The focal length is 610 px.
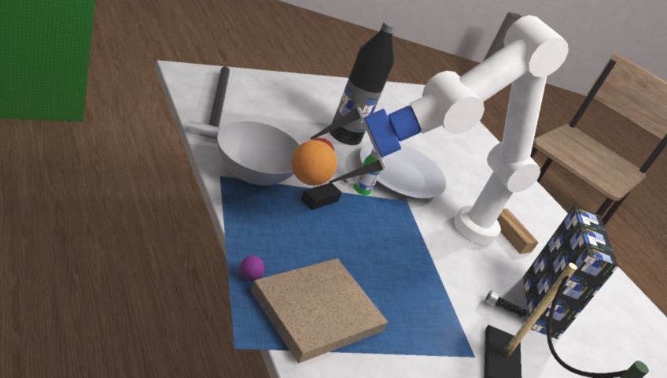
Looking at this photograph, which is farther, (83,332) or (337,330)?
(83,332)

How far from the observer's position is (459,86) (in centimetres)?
105.0

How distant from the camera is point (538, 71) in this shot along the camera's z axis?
108.8 centimetres

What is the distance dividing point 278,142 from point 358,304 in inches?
17.97

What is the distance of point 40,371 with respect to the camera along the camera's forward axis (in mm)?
1634

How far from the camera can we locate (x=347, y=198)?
1352 mm

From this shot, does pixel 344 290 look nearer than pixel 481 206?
Yes

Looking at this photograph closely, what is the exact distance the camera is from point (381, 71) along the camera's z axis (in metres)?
1.419

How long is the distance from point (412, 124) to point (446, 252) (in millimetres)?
368

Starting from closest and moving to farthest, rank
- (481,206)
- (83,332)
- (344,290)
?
(344,290), (481,206), (83,332)

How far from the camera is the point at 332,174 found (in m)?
1.092

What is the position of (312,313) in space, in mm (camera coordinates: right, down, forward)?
(-35, 206, 1017)

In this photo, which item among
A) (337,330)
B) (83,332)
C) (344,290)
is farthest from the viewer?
(83,332)

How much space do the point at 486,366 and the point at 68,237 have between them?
1.499 m

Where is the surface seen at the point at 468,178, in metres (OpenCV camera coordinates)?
(0.353, -0.028, 1.598)

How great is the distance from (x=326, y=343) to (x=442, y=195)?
0.628 m

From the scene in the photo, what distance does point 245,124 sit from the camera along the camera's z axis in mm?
1340

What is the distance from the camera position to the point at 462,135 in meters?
1.783

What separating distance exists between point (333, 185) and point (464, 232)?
31.7 cm

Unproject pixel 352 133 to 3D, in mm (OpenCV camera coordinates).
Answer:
(48, -138, 1516)

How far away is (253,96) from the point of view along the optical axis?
157.4cm

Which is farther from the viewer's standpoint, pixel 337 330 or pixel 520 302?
pixel 520 302

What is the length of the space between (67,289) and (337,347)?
1187mm
